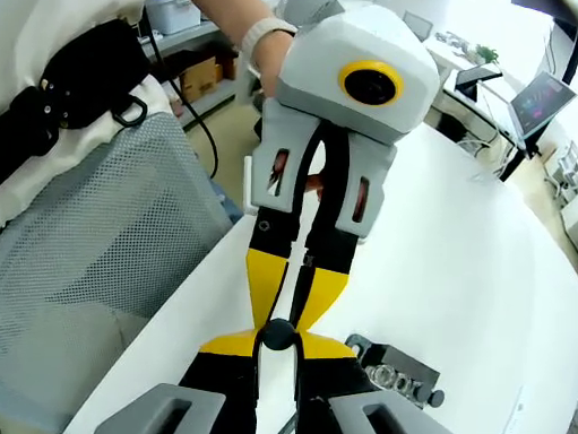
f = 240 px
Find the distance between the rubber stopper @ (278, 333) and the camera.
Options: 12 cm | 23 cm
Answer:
12 cm
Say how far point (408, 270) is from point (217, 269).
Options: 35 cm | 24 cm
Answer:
24 cm
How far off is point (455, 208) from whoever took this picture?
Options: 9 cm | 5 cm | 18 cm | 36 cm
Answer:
36 cm
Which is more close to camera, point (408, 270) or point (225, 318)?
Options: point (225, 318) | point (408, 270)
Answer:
point (225, 318)
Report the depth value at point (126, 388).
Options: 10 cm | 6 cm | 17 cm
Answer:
17 cm
